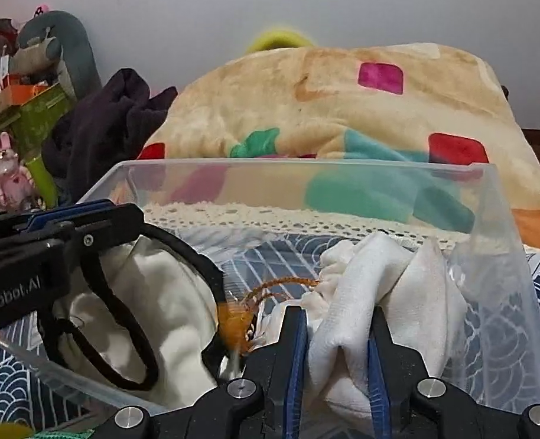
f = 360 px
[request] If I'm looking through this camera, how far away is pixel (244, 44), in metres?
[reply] Around 1.388m.
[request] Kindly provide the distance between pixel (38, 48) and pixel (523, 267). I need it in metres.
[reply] Around 1.892m.
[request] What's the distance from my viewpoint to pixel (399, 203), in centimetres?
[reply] Around 21.2cm.
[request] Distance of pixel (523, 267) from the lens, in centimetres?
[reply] Around 11.4cm.
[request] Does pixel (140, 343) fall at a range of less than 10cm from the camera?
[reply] No.
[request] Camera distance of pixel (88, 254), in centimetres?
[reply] Around 15.3cm.
